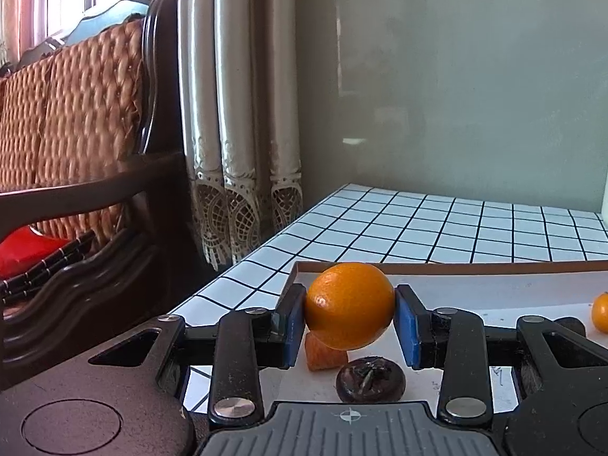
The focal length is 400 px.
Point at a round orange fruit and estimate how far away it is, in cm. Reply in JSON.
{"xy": [349, 304], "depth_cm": 13.0}
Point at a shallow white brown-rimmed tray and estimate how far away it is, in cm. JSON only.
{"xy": [481, 290], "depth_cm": 32.8}
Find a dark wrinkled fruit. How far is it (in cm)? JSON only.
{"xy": [372, 378], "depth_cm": 22.6}
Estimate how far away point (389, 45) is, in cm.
63.9
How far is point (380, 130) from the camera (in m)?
0.689
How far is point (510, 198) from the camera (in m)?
0.630
